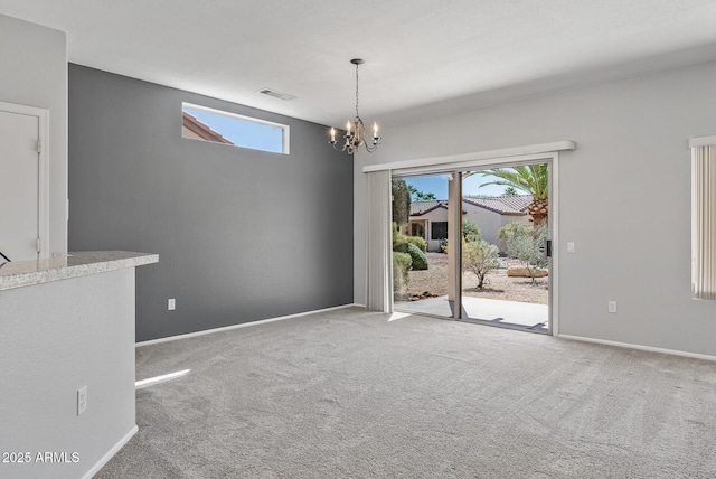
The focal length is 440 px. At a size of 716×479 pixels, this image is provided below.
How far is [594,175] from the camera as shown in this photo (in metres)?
4.79

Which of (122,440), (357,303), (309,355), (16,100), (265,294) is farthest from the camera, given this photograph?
(357,303)

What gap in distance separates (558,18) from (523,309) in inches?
137

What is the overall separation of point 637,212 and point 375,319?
11.0 ft

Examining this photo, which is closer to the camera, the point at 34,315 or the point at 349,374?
the point at 34,315

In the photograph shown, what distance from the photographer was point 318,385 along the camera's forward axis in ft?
11.3

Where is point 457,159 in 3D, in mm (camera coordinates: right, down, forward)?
(1314, -1062, 5797)

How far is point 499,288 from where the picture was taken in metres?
5.71

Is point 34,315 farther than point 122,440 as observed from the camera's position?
No

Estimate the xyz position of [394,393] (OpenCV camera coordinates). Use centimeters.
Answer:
(27, 116, 328)

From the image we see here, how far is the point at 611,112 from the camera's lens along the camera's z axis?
15.3 ft

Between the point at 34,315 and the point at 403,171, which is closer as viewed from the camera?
the point at 34,315

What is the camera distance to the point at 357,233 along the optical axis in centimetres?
716

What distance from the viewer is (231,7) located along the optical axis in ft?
10.2

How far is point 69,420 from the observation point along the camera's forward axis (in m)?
1.96

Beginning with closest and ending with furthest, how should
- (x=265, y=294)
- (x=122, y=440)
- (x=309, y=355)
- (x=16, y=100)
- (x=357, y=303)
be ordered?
(x=122, y=440) < (x=16, y=100) < (x=309, y=355) < (x=265, y=294) < (x=357, y=303)

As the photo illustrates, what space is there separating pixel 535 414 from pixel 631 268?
8.25 ft

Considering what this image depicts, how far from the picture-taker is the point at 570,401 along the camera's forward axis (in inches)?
123

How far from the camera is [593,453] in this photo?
238 cm

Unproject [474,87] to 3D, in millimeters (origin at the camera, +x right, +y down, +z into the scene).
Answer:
(1305, -1692, 4875)

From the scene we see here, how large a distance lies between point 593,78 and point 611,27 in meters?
1.28

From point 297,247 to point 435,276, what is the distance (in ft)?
6.71

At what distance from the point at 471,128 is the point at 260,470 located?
15.8 ft
